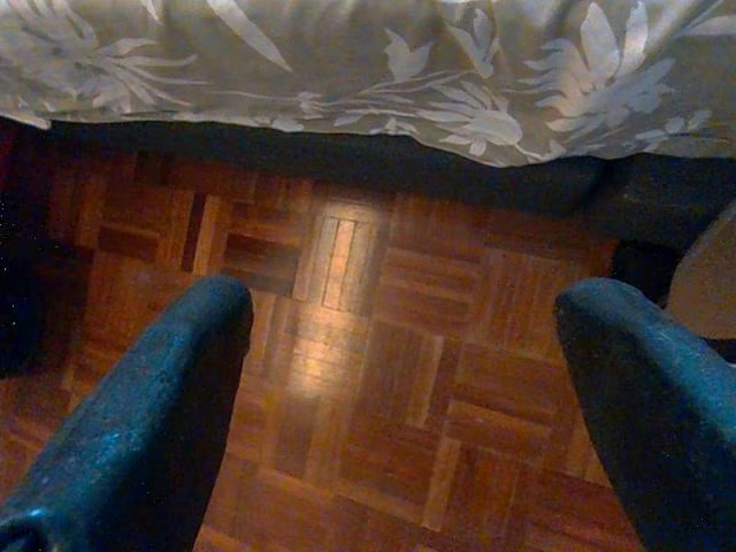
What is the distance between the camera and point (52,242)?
Somewhere near 0.869 m.
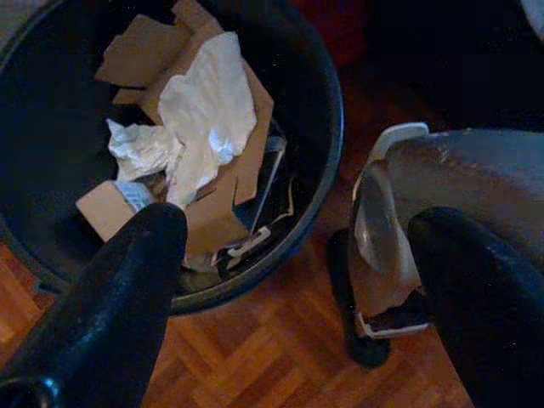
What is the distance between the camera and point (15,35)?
Somewhere near 0.242 m.
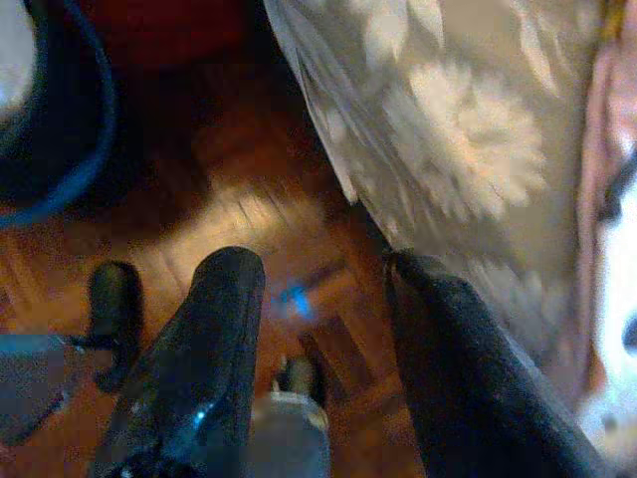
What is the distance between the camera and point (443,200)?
Somewhere near 0.218 m.
